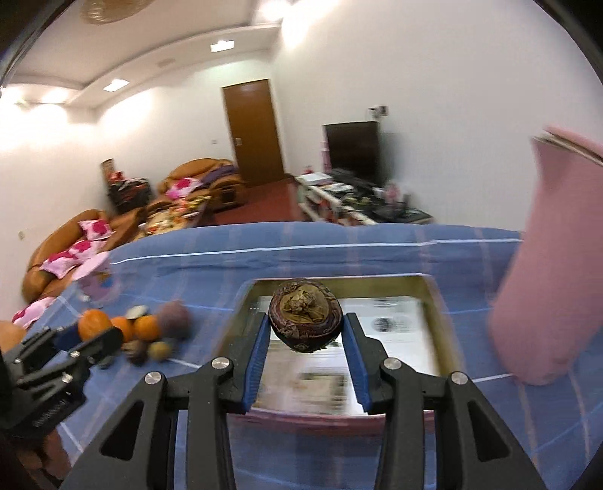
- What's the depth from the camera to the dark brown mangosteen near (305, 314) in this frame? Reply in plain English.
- The depth of the dark brown mangosteen near (305, 314) is 0.108 m.
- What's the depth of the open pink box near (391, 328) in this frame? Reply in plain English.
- The depth of the open pink box near (391, 328) is 0.223 m.
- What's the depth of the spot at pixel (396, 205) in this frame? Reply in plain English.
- The depth of the spot at pixel (396, 205) is 1.215 m.
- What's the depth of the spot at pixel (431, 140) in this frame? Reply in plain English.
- The depth of the spot at pixel (431, 140) is 0.991 m.
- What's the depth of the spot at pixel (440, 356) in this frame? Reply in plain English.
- The depth of the spot at pixel (440, 356) is 0.173 m.
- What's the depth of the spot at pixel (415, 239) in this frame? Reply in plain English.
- The depth of the spot at pixel (415, 239) is 0.265 m.
